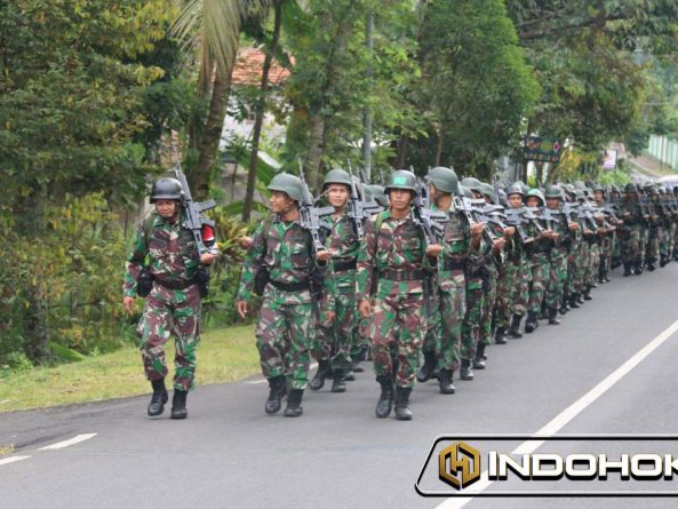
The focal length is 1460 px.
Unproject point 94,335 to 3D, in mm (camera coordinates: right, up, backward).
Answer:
(-3411, -1132, -20422)

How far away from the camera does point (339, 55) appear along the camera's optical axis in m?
20.9

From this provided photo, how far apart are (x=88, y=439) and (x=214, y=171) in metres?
13.5

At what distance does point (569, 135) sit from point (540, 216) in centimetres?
1804

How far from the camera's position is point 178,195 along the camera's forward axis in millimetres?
11511

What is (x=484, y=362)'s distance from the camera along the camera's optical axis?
15.3 metres

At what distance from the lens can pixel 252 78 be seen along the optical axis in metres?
25.8

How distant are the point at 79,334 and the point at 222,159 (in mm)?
8293

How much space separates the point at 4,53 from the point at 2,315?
18.0 feet

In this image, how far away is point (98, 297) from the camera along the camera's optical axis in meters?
18.8

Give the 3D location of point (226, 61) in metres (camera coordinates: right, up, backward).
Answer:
(-1.55, 2.67, -20.16)

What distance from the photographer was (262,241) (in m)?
11.9

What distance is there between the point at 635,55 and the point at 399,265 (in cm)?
2655

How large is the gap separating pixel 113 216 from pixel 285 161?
566 centimetres

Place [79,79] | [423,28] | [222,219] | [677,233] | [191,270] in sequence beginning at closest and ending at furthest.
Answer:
[191,270], [79,79], [222,219], [423,28], [677,233]

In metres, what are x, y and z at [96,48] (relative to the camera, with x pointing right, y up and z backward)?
(-2.94, 2.50, -17.78)

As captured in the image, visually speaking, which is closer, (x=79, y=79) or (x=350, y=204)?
(x=350, y=204)

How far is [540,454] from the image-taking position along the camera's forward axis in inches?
386

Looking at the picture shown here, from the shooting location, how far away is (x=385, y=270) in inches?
457

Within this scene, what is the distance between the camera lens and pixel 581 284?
22.4 metres

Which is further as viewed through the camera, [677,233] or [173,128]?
[677,233]

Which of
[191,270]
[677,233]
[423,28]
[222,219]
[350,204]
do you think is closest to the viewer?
[191,270]

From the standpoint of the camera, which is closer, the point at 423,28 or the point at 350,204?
the point at 350,204
